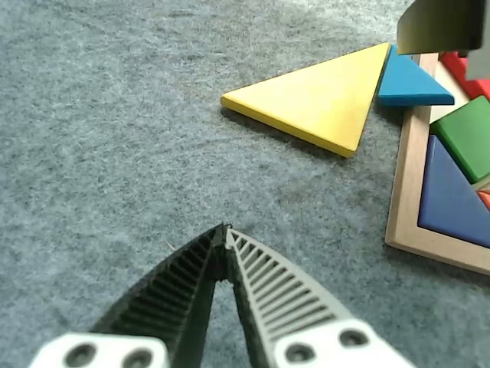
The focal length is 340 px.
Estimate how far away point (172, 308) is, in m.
0.090
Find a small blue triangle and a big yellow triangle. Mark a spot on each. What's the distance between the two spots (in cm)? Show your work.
Small blue triangle: at (409, 80), depth ≈ 17.0 cm
Big yellow triangle: at (318, 95), depth ≈ 16.7 cm
Gap across the image ≈ 4.6 cm
Depth gap = 17.0 - 16.7 = 0.3 cm
Total distance = sqrt(gap across the image^2 + depth gap^2) = sqrt(4.6^2 + 0.3^2) = 4.6 cm
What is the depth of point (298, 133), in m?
0.163
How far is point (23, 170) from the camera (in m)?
0.151
